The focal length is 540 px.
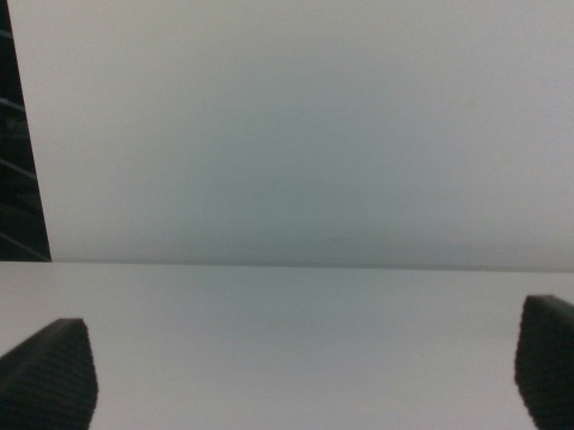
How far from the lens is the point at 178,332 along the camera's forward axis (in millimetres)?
480

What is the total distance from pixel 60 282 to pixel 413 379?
36.5 cm

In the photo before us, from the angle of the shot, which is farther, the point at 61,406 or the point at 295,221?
the point at 295,221

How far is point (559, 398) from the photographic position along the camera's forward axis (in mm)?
105

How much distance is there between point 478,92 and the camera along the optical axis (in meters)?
0.58

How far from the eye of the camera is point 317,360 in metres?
0.45

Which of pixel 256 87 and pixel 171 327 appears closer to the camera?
pixel 171 327

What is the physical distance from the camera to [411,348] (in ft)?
1.53

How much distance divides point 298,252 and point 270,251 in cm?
3.3

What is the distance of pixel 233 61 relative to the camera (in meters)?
0.57

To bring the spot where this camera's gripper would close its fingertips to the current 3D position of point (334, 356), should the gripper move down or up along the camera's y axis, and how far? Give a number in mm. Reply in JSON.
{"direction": "down", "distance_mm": 90}

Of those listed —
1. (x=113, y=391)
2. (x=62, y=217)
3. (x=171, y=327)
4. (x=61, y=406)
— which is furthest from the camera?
(x=62, y=217)

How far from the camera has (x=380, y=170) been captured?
2.015 feet

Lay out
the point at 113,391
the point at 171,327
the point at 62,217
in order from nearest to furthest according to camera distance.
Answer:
the point at 113,391 < the point at 171,327 < the point at 62,217

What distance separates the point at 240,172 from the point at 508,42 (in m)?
0.31

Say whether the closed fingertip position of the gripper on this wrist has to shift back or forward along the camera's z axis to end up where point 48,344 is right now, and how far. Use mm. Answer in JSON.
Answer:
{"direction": "back", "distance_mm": 18}

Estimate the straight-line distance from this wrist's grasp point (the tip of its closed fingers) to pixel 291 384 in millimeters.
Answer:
318

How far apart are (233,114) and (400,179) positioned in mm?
202

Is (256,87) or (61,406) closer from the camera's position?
(61,406)

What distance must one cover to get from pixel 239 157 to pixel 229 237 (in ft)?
0.33

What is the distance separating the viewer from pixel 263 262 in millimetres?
659

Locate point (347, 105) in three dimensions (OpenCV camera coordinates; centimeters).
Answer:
(6.5, -11.8, 58.5)

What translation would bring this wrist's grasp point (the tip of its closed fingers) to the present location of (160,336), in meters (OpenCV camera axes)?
(-0.115, 0.077, 0.357)

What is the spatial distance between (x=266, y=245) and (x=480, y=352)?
28.0 centimetres

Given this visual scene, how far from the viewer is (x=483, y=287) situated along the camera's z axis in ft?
1.88

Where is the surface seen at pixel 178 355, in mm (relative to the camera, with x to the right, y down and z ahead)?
(-90, 117, 450)

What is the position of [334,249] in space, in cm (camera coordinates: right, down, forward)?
(5.7, 4.1, 65.3)
